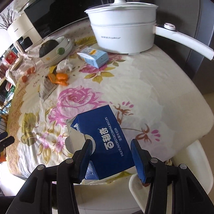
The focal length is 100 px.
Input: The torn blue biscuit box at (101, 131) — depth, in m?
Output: 0.13 meters
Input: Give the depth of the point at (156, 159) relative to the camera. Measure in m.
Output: 0.07 meters
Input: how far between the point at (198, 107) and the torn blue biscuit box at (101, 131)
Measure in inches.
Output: 9 inches
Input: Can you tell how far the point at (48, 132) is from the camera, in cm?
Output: 24 centimeters
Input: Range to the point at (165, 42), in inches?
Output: 16 inches
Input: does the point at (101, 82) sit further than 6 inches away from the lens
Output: yep
